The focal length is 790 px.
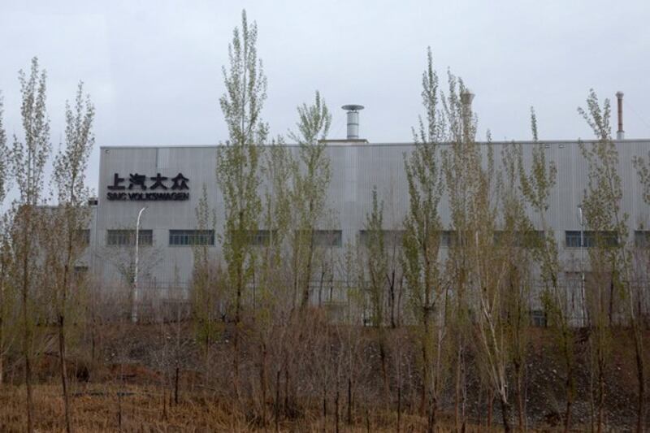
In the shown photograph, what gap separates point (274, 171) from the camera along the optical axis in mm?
21750

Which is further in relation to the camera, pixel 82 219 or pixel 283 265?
pixel 283 265

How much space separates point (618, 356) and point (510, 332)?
9716mm

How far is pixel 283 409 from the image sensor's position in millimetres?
17953

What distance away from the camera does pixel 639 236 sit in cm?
2775

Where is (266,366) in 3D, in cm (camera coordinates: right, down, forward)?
(-127, 328, 1731)

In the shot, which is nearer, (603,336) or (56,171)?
(56,171)

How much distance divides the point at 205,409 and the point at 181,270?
50.3ft

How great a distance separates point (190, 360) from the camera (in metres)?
27.1

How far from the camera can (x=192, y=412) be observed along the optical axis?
17797 mm

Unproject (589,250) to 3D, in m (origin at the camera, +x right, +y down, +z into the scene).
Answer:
(6.15, 0.79, 18.44)

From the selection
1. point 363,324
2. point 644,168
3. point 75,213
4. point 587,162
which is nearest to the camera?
point 75,213

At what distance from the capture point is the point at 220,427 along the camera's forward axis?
1642 cm

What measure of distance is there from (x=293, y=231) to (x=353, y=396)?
4587 mm

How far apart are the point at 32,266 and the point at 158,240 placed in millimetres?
18232

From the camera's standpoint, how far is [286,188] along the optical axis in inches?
827

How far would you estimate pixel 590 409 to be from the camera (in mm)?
22656

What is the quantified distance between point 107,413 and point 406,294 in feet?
29.6

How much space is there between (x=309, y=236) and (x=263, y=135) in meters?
4.43

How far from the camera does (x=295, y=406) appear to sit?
59.9ft

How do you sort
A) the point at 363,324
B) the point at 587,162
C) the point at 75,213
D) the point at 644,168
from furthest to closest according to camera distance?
the point at 587,162 > the point at 363,324 > the point at 644,168 > the point at 75,213

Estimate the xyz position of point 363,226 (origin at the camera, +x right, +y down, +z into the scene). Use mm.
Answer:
(1517, 383, 31172)

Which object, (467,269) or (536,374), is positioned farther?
(536,374)
